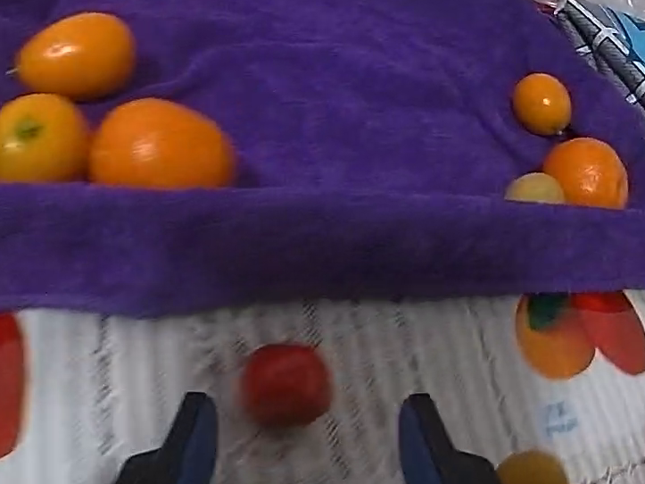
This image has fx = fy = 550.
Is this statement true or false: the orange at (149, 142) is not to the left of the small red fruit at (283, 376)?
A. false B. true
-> A
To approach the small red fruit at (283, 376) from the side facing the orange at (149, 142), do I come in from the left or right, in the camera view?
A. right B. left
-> B
